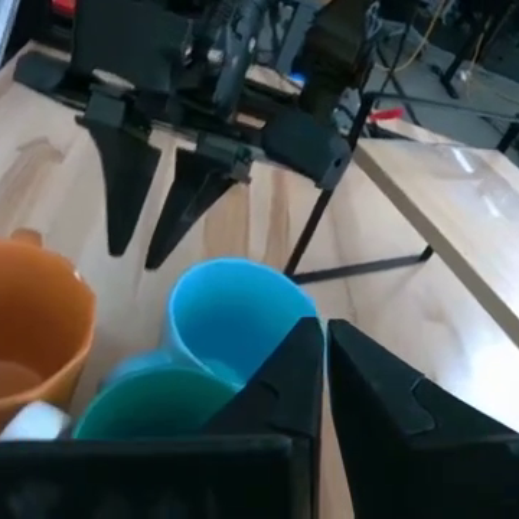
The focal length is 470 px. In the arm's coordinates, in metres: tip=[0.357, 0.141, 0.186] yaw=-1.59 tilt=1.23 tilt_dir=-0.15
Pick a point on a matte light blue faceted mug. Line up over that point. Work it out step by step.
Matte light blue faceted mug: at (240, 304)
Where the gripper would land: (252, 456)
Error right in the picture ≈ 0.004 m
Error up in the picture ≈ 0.121 m
Picture right, in the arm's axes = (cos(yaw), sin(yaw)) = (cos(-1.59), sin(-1.59)) = (-0.019, -1.000)
Picture up, in the arm's axes = (-sin(yaw), cos(yaw)) = (1.000, -0.019)
Move = error right × picture right + error up × picture up = 0.004 × (-0.019, -1.000) + 0.121 × (1.000, -0.019) = (0.121, -0.006) m
New position = tip + move = (0.357, 0.141) + (0.121, -0.006) = (0.478, 0.135) m
Distance to move = √(0.121² + (-0.006)²) = 0.121 m
Lined up already (within 0.02 m)? 0.121 ≥ 0.02, so no
